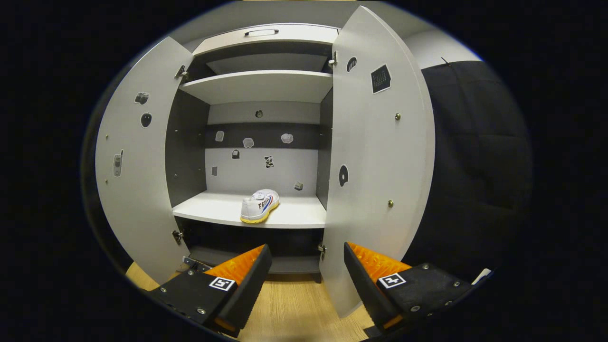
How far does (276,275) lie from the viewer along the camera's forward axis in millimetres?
437

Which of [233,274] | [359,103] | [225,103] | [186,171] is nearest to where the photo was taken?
[233,274]

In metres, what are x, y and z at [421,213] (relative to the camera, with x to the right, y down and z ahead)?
(0.091, 0.034, 0.089)

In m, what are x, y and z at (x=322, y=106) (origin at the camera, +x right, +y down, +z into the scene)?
(0.065, -0.287, 0.504)

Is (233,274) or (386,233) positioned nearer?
(233,274)

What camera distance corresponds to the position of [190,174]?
1.366 ft

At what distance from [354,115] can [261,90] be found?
14.44 inches

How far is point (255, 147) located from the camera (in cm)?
55.1

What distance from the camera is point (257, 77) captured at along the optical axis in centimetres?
32.0

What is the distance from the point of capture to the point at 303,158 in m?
0.580

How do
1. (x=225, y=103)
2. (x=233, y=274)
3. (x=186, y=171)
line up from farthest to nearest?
(x=225, y=103), (x=186, y=171), (x=233, y=274)

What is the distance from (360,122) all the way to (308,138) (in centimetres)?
39.5

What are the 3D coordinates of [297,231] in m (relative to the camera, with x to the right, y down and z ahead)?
(-0.031, 0.265, 0.590)

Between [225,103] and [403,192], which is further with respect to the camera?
[225,103]

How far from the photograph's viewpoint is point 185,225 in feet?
1.106

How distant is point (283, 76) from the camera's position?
0.322 metres

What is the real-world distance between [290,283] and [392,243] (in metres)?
0.479

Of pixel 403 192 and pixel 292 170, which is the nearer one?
pixel 403 192

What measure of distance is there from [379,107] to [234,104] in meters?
0.570

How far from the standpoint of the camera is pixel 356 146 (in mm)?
201

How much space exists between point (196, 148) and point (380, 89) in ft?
1.894

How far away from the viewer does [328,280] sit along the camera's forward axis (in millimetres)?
276

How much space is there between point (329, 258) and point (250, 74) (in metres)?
0.545
